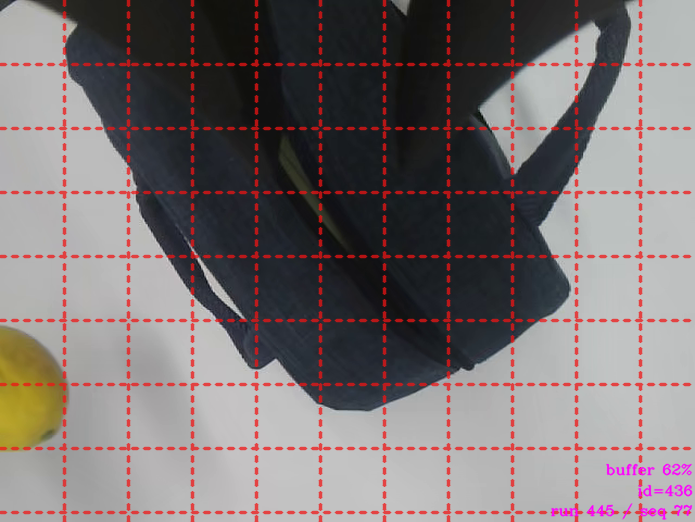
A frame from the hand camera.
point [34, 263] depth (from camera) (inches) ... 16.6
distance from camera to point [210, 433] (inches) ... 16.4
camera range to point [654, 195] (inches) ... 13.6
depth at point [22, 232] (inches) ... 16.5
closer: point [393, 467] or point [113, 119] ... point [113, 119]
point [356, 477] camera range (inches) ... 15.9
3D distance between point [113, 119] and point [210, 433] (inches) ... 10.8
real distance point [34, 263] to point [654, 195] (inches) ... 17.7
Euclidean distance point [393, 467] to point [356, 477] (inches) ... 1.2
